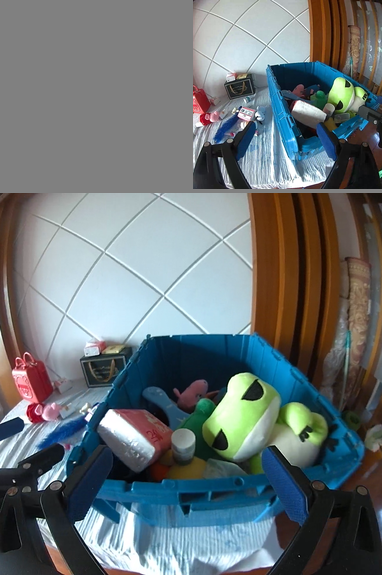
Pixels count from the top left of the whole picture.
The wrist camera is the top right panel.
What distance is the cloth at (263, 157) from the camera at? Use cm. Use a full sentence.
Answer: The range from the camera to the cloth at (263, 157) is 35.5 centimeters.
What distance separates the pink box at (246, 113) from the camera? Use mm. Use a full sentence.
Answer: Seen from the camera, the pink box at (246, 113) lies at a depth of 540 millimeters.
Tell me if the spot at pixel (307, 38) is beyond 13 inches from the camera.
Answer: Yep.
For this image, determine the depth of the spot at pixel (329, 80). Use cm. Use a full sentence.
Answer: Relative to the camera, the spot at pixel (329, 80) sits at a depth of 55.6 centimeters.
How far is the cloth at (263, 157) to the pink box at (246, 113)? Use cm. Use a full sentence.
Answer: The cloth at (263, 157) and the pink box at (246, 113) are 30.7 centimeters apart.
